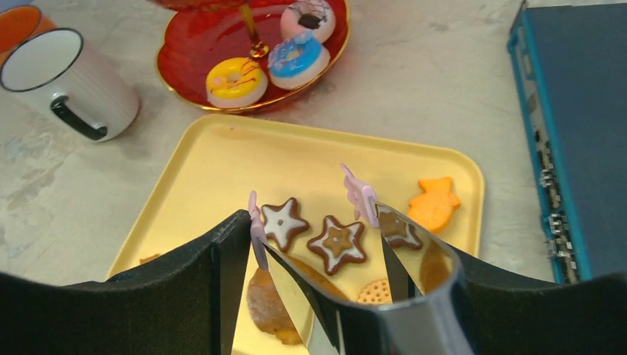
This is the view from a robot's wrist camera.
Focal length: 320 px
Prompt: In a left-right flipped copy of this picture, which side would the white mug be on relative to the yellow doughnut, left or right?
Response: right

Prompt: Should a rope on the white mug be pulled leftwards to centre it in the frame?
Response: no

